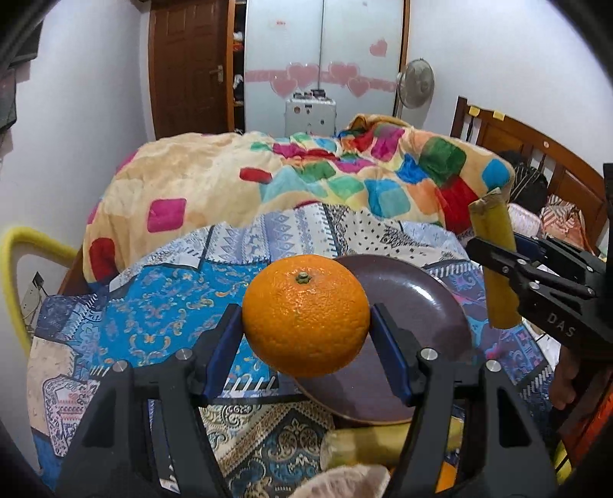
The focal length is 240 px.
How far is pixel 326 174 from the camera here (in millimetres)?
610

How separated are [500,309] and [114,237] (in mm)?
674

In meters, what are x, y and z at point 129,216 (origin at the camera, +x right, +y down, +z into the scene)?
(-0.420, -0.072, 0.435)

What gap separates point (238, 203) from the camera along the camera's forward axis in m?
0.462

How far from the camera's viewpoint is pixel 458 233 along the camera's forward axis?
546mm

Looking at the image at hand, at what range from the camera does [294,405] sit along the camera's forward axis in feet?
0.529

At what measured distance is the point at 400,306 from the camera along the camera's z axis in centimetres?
23.7

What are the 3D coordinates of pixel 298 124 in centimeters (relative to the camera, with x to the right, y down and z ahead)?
(-6.3, -85.8, 149.2)

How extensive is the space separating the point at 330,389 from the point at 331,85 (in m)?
2.098

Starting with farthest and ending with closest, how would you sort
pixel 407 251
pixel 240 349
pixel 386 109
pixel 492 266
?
pixel 386 109 > pixel 407 251 > pixel 240 349 > pixel 492 266

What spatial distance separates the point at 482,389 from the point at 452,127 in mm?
1833

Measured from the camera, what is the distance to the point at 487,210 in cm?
13.1

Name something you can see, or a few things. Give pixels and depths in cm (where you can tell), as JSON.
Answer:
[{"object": "dark purple plate", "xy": [413, 303], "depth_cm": 23.7}, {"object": "wooden headboard", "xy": [536, 153]}, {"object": "colourful blanket", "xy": [306, 176]}]

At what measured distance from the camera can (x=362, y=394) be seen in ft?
0.533

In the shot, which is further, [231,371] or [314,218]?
[314,218]

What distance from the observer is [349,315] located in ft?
0.327

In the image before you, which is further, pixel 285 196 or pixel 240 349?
pixel 285 196

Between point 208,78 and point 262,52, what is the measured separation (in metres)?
0.782
